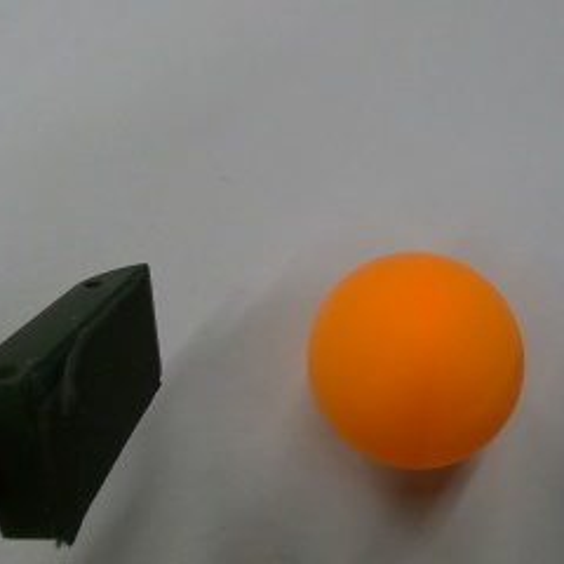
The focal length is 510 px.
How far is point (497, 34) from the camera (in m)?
0.17
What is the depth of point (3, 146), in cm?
13.4
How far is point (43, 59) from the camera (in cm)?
14.8
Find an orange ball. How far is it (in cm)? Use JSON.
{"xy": [414, 358], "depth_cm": 8.3}
